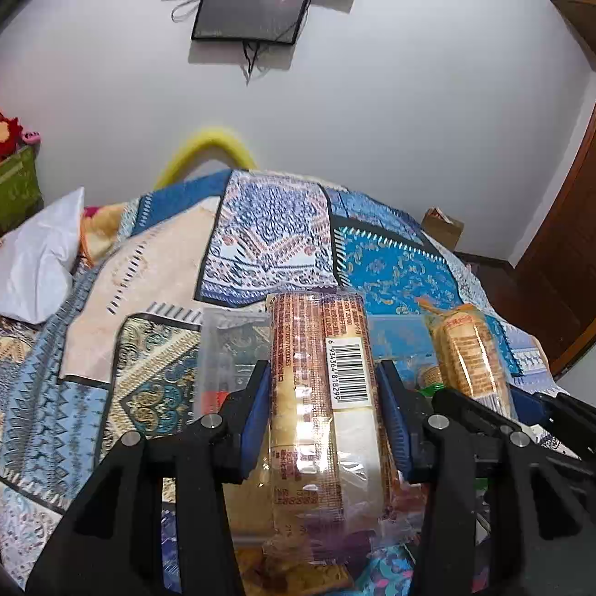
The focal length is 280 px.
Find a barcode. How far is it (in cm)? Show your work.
Location: (344, 352)
Endpoints: (328, 374), (365, 370)
Apparent span = √((365 − 328)² + (374 − 370)²) = 37 px
Physical span ≈ 1.5 cm
Depth = focal length × physical span / apparent span = 280 × 1.5 / 37 = 11.4 cm
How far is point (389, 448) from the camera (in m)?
0.092
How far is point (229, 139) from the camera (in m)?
1.003
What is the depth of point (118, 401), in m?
0.197
